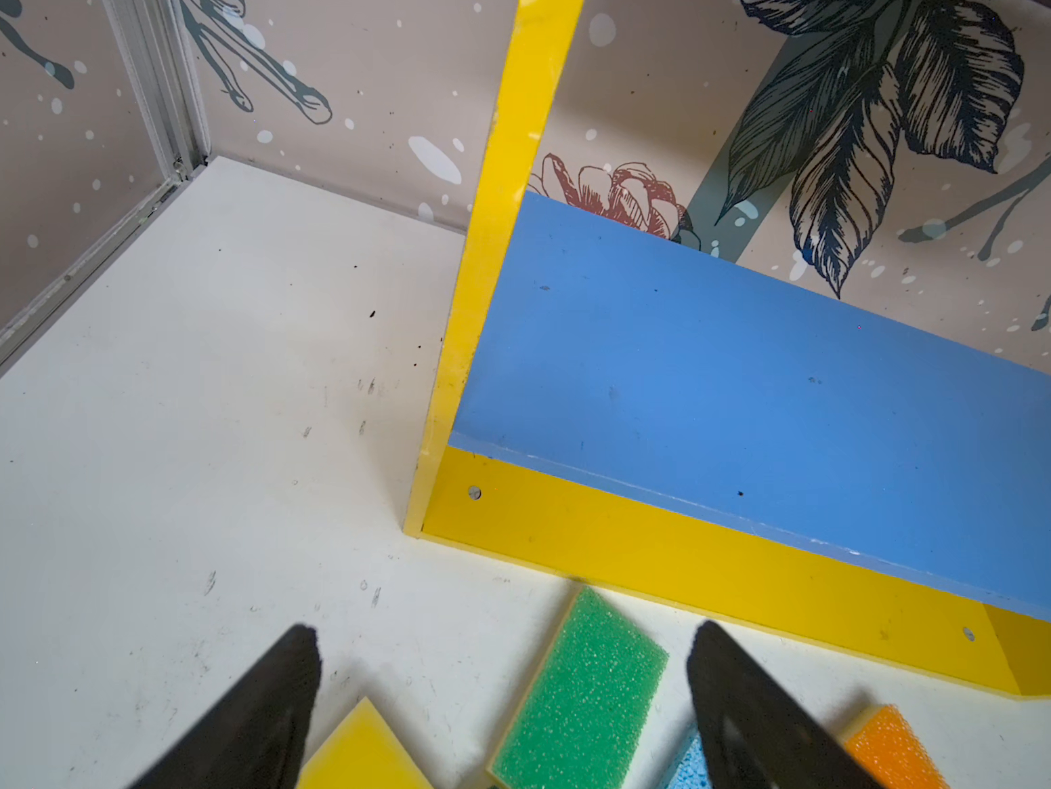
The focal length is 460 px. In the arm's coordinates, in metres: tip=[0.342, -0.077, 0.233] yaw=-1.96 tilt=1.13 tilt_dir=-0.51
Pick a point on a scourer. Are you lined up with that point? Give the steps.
Scourer: at (884, 745)
Where the gripper would land if lowered vertically: (399, 717)
Error right in the image: about 0.319 m
Error up in the image: about -0.013 m
Image right, in the arm's axes = (cos(yaw), sin(yaw)) = (cos(-1.96), sin(-1.96)) = (-0.379, -0.925)
Image up, in the arm's axes = (-sin(yaw), cos(yaw)) = (0.925, -0.379)
Move = error right * image right + error up * image up = 0.319 * (-0.379, -0.925) + (-0.013) * (0.925, -0.379) = (-0.133, -0.290) m
Goal = tip + move = (0.342, -0.077) + (-0.133, -0.290) = (0.209, -0.367) m
Distance to move = sqrt((-0.133)^2 + (-0.290)^2) = 0.319 m
Lined up (within 0.02 m)? 0.319 >= 0.02, so no
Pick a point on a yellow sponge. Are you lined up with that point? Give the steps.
Yellow sponge: at (361, 765)
Where the gripper would land if lowered vertically: (399, 717)
Error right in the image: about -0.019 m
Error up in the image: about -0.020 m
Image right, in the arm's axes = (cos(yaw), sin(yaw)) = (cos(-1.96), sin(-1.96)) = (-0.379, -0.925)
Image up, in the arm's axes = (-sin(yaw), cos(yaw)) = (0.925, -0.379)
Move = error right * image right + error up * image up = -0.019 * (-0.379, -0.925) + (-0.020) * (0.925, -0.379) = (-0.011, 0.025) m
Goal = tip + move = (0.342, -0.077) + (-0.011, 0.025) = (0.331, -0.052) m
Distance to move = sqrt((-0.011)^2 + 0.025^2) = 0.027 m
Lined up (within 0.02 m)? 0.027 >= 0.02, so no
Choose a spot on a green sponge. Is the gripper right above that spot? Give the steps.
Green sponge: at (568, 745)
Where the gripper would land if lowered vertically: (399, 717)
Error right in the image: about 0.095 m
Error up in the image: about -0.012 m
Image right, in the arm's axes = (cos(yaw), sin(yaw)) = (cos(-1.96), sin(-1.96)) = (-0.379, -0.925)
Image up, in the arm's axes = (-sin(yaw), cos(yaw)) = (0.925, -0.379)
Move = error right * image right + error up * image up = 0.095 * (-0.379, -0.925) + (-0.012) * (0.925, -0.379) = (-0.047, -0.083) m
Goal = tip + move = (0.342, -0.077) + (-0.047, -0.083) = (0.295, -0.160) m
Distance to move = sqrt((-0.047)^2 + (-0.083)^2) = 0.095 m
Lined up (within 0.02 m)? 0.095 >= 0.02, so no
